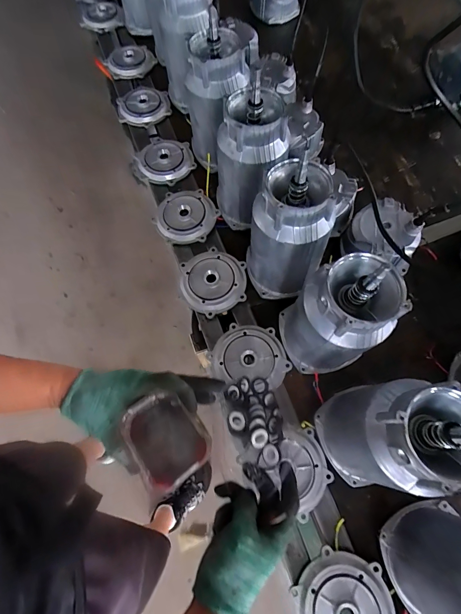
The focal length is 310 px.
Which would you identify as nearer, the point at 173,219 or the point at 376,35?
the point at 173,219

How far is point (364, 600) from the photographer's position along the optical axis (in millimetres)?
411

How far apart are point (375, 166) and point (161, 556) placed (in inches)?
39.48

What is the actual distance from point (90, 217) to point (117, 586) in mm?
1623

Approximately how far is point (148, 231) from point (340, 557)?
146.8cm

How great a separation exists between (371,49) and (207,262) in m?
0.780

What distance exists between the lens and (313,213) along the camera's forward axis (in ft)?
1.335

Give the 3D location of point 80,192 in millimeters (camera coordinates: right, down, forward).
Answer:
(-790, -606, 1658)

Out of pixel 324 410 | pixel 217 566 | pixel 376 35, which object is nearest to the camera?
pixel 217 566

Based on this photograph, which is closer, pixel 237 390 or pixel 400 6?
pixel 237 390

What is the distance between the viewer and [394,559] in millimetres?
419

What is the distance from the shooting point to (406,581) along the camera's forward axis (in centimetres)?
39.2

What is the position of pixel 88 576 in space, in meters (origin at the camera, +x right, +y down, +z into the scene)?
(-0.195, 0.369, 0.430)

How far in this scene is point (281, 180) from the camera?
17.60 inches

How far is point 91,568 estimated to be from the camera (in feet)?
1.427

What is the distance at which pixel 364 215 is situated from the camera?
57.2 centimetres

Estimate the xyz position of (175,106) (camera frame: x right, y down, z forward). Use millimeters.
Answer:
(-134, -489, 764)

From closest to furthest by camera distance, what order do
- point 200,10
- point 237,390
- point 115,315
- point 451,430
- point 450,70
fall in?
point 451,430
point 237,390
point 200,10
point 450,70
point 115,315

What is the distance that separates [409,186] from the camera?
670 mm

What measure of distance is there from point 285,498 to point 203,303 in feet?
1.064

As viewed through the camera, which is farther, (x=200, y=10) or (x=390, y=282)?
(x=200, y=10)

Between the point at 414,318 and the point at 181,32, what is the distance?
2.424ft

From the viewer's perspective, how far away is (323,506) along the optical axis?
1.532 ft
